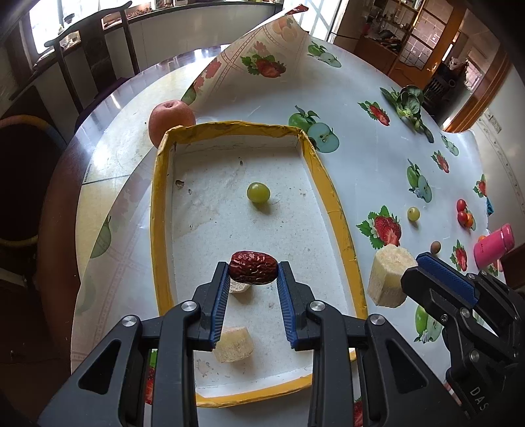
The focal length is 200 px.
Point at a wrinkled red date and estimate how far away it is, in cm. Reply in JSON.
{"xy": [253, 267], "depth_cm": 11.2}
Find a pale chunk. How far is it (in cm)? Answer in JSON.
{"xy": [234, 345], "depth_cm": 14.3}
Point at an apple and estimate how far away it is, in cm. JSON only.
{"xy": [171, 120], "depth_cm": 22.1}
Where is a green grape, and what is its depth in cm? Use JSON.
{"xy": [413, 213], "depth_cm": 26.0}
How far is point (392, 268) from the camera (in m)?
0.10
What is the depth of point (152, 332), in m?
0.07
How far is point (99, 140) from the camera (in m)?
0.30
